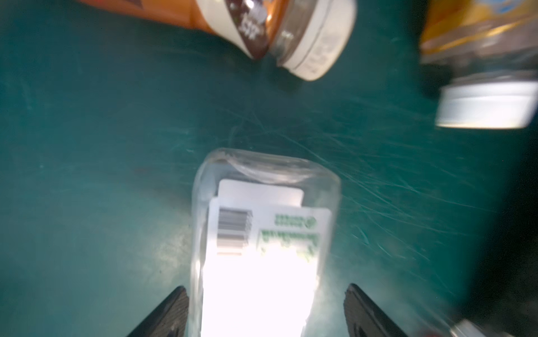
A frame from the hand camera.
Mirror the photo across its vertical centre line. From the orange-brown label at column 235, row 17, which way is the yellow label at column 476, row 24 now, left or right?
Left
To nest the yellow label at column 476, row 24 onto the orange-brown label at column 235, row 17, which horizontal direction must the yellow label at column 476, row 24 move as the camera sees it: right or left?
Left
